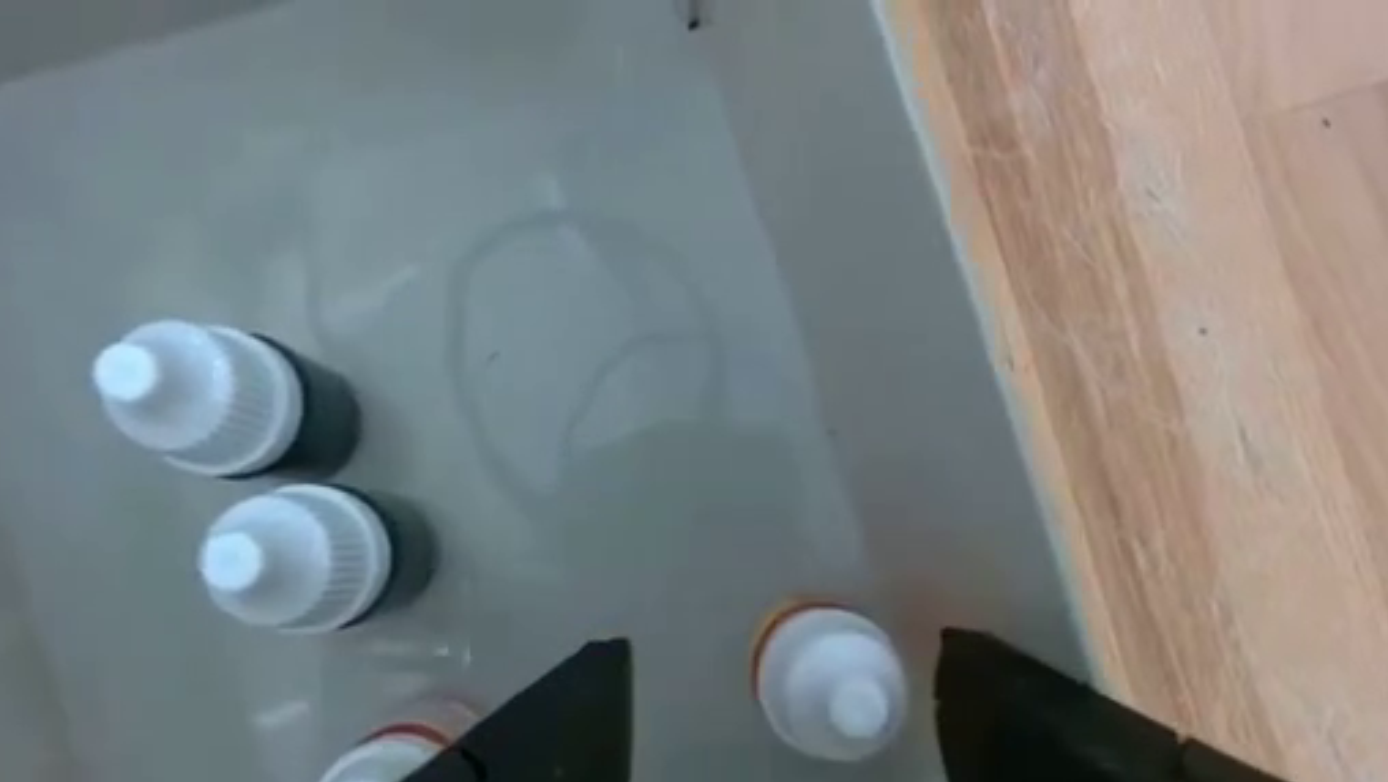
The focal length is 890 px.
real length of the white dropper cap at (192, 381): 2 cm
